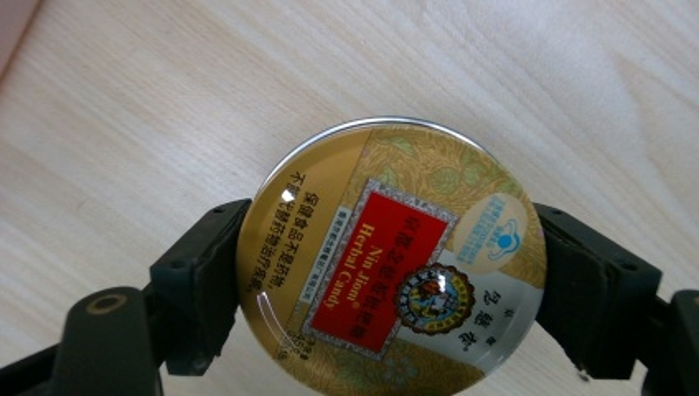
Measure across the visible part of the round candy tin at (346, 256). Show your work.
Real span ≈ 6.1 cm
Endpoints: (238, 256), (544, 256)
Apparent span = 544 - 238 = 306 px
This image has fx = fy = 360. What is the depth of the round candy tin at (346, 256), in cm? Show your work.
Distance from the camera = focal length × real span / apparent span = 360 × 6.1 / 306 = 7.2 cm
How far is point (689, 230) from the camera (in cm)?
13.0
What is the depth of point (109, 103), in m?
0.126
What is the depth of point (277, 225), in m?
0.070
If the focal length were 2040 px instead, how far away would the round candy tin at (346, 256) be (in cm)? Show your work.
Distance from the camera = focal length × real span / apparent span = 2040 × 6.1 / 306 = 40.7 cm
